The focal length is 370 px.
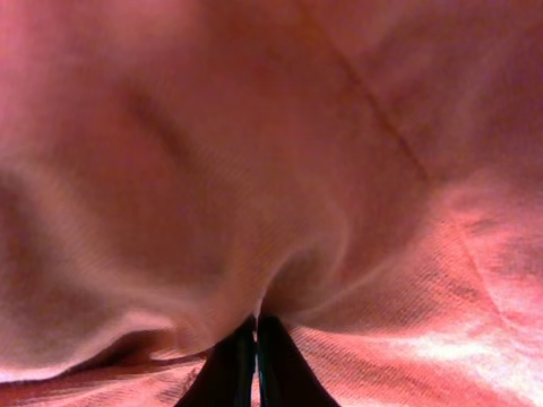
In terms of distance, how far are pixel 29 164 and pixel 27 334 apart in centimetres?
4.5

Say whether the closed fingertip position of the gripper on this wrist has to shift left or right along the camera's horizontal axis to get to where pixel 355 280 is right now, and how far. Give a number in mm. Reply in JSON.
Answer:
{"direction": "right", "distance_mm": 28}

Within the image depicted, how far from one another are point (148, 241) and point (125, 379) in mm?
44

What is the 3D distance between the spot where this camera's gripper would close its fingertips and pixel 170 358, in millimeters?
24

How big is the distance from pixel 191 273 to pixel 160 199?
0.065 ft

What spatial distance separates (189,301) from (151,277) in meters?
0.011

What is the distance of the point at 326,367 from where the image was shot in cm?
11.0

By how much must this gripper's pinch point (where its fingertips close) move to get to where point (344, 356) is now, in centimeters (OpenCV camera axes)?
(2.7, 1.1, 1.3)

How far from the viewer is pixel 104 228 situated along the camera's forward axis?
0.263 feet

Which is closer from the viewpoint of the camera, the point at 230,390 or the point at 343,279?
the point at 230,390

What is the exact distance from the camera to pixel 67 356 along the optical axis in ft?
0.306

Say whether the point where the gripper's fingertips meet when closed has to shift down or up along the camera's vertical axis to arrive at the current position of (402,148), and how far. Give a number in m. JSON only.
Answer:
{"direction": "up", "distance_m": 0.047}

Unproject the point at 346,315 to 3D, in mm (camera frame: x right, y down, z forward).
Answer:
(21, 31, 102)

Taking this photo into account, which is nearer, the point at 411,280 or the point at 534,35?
the point at 534,35

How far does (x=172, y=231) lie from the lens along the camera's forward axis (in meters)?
0.084

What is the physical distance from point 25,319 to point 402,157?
3.89 inches

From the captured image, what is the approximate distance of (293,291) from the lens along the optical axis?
0.096 metres

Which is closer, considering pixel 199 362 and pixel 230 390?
pixel 230 390

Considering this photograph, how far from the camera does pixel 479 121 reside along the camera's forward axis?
0.081 meters

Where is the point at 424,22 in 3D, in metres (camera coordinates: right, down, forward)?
(0.029, -0.034, 0.071)

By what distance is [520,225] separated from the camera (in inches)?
3.67

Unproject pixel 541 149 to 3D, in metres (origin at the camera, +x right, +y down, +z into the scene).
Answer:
(0.060, -0.012, 0.083)

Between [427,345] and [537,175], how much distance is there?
0.181 ft

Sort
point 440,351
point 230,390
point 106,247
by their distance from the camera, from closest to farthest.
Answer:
point 230,390
point 106,247
point 440,351

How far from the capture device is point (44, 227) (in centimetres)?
8.0

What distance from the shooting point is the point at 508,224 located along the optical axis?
94mm

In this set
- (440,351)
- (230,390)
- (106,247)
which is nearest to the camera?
(230,390)
